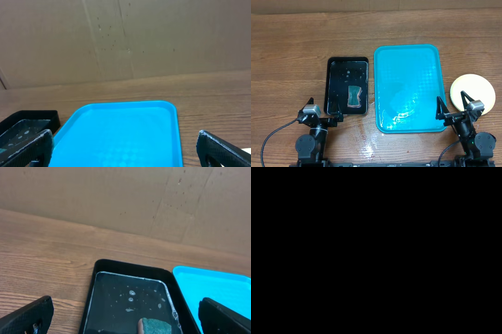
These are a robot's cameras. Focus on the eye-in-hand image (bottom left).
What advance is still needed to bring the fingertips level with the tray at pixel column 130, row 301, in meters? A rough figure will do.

0.16 m

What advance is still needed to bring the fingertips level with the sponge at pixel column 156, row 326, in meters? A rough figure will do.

0.09 m

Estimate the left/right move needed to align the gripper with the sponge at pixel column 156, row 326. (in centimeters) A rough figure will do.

right 5 cm

